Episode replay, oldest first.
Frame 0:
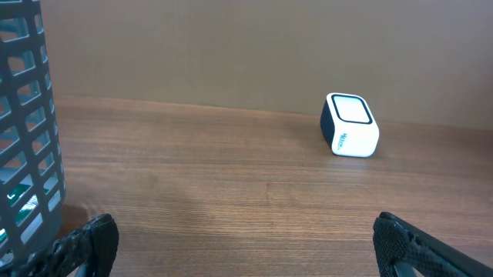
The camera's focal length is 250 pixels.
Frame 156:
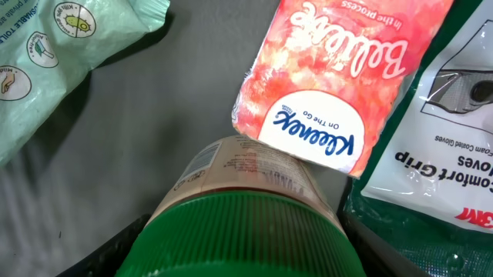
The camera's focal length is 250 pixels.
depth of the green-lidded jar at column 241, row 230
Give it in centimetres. 5.4 centimetres.
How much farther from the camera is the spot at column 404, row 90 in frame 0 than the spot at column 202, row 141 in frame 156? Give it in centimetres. 51.2 centimetres.
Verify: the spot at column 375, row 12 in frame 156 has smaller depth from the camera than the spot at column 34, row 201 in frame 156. Yes.
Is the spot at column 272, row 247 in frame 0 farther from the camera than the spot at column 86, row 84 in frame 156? Yes.
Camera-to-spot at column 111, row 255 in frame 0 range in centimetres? 8.9 centimetres.
